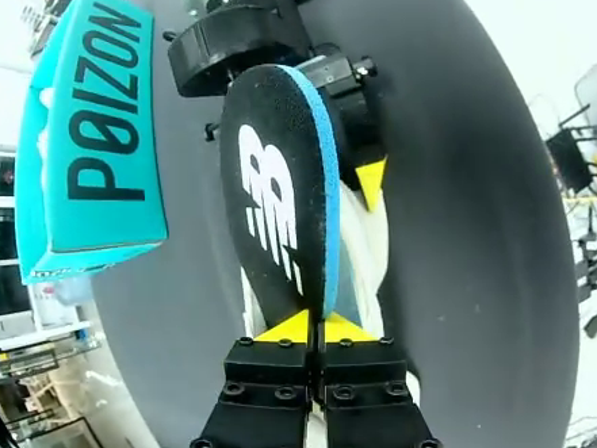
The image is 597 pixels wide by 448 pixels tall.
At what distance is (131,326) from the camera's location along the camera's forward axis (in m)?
0.388

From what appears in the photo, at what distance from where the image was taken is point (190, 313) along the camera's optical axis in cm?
32.1

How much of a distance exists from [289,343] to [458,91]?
0.224 metres

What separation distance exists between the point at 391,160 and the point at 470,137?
0.069 meters

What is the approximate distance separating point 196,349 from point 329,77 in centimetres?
33.4

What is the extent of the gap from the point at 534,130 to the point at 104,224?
41.2 cm

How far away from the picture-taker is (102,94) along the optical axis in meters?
0.264

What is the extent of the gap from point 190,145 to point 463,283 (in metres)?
0.314

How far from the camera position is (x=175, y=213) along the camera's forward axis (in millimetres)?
322

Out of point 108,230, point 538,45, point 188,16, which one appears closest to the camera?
point 108,230

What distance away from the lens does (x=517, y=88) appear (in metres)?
0.167

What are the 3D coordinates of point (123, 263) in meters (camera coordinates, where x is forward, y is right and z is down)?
(0.382, -0.272, 0.065)

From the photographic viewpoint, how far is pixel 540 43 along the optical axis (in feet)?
2.052

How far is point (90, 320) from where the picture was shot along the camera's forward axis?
2.032 meters

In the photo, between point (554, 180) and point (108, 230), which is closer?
point (554, 180)

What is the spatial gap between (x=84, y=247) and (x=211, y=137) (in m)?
0.169

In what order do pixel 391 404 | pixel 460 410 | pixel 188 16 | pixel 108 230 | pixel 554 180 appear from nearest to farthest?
pixel 391 404, pixel 554 180, pixel 460 410, pixel 108 230, pixel 188 16

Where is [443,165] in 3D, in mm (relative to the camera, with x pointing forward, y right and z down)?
(201, 114, -45)

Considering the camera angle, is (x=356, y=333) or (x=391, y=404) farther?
(x=356, y=333)

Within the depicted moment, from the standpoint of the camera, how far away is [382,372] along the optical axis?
0.239ft

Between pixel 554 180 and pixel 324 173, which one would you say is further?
pixel 554 180

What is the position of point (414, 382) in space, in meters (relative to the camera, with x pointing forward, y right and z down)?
(0.208, 0.098, 0.141)

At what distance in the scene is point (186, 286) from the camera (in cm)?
32.1
